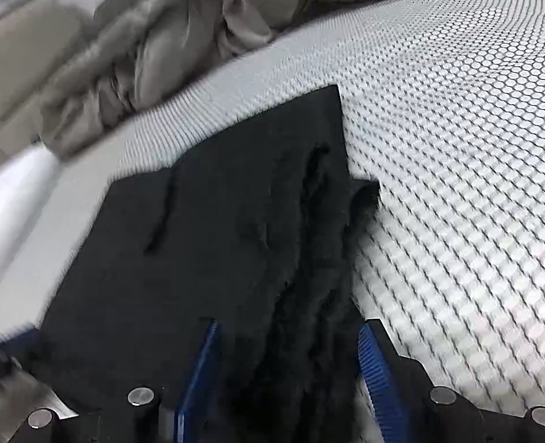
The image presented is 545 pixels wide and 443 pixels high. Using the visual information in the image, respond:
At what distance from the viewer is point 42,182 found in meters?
0.75

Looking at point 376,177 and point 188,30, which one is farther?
point 188,30

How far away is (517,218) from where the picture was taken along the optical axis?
15.8cm

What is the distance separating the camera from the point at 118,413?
6.7 centimetres

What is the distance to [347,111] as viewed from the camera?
12.06 inches

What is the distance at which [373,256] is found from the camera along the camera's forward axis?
0.636 feet

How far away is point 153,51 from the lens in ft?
1.98

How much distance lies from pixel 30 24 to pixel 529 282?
211.4 centimetres

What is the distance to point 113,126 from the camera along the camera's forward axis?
2.523 feet

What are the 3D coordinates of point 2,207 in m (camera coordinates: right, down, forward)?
(-0.608, -0.037, 0.625)

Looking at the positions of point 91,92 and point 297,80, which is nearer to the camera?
point 297,80

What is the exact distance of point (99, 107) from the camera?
2.369 feet

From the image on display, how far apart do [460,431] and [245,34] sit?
68.3 cm

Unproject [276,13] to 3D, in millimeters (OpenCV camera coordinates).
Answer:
(5, -385, 574)

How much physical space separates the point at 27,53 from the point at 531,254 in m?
1.94

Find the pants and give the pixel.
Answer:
[186,260]

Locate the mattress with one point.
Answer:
(532, 191)

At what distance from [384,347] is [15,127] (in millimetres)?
1623
